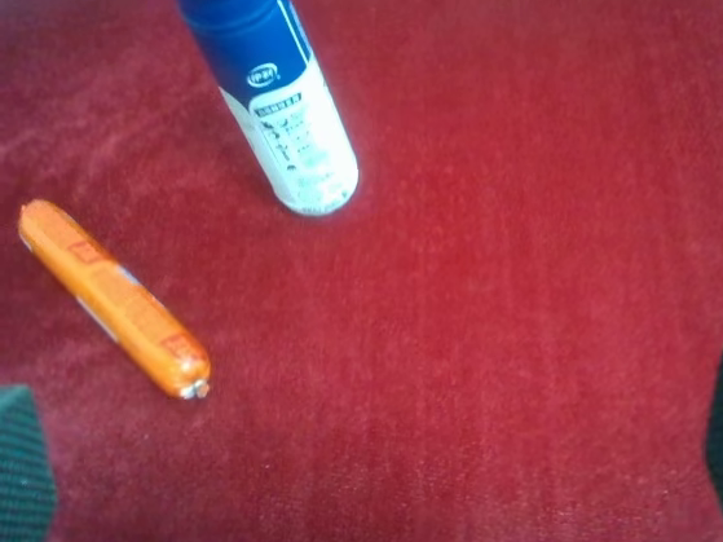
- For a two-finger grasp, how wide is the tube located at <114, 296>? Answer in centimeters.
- 2.9 cm
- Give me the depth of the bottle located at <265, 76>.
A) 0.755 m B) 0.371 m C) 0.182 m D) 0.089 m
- B)
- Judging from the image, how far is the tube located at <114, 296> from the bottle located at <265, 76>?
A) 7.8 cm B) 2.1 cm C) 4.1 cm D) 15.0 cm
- D)
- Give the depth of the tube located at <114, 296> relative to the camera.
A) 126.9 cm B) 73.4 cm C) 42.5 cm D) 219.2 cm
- C)
